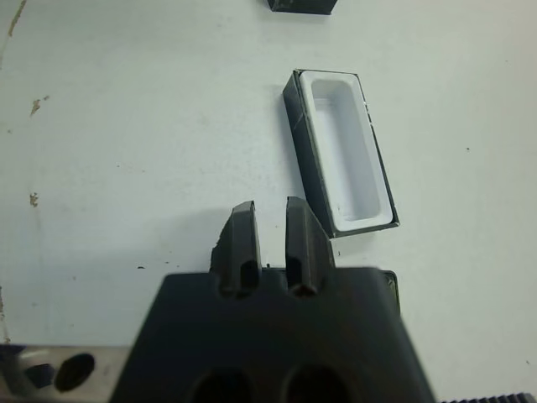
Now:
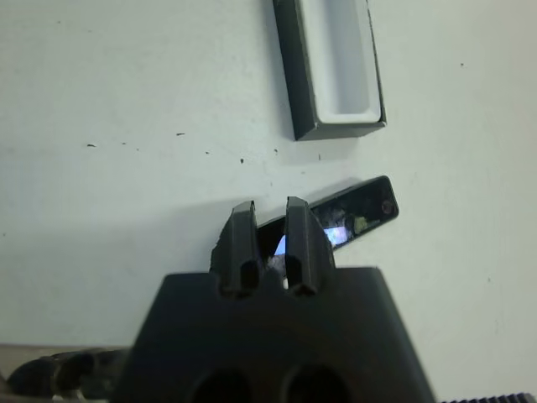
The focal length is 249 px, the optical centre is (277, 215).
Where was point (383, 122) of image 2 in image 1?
[396, 222]
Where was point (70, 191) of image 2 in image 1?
[121, 310]
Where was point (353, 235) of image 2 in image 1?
hidden
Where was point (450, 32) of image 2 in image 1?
[452, 122]
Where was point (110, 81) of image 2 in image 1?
[160, 210]
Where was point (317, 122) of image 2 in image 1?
[335, 232]
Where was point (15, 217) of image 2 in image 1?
[74, 338]
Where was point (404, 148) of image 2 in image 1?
[420, 235]
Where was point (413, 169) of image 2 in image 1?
[431, 255]
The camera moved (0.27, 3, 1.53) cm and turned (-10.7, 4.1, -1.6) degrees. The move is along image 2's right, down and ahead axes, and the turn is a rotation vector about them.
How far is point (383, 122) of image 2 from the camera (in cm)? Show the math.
In image 1: (396, 222)
Lens distortion: small
With the camera's turn undone = (396, 222) rotated by (10.7, -4.1, 1.6) degrees = (376, 179)
Parallax in y = 179 - 122 = 57 px
Pixels from centre = 179 - 215 = -36 px
Depth = (focal length * move down - pixels from centre * move ahead) / parallax = (249 * 3 - (-36) * 1.53) / 57 = (747 - (-55.08)) / 57 = 802.08 / 57 = 14.1 cm
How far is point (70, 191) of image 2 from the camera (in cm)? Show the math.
In image 1: (121, 310)
Lens distortion: small
With the camera's turn undone = (121, 310) rotated by (10.7, -4.1, 1.6) degrees = (102, 258)
Parallax in y = 258 - 191 = 67 px
Pixels from centre = 258 - 215 = 43 px
Depth = (focal length * move down - pixels from centre * move ahead) / parallax = (249 * 3 - 43 * 1.53) / 67 = (747 - 65.79) / 67 = 681.21 / 67 = 10.2 cm
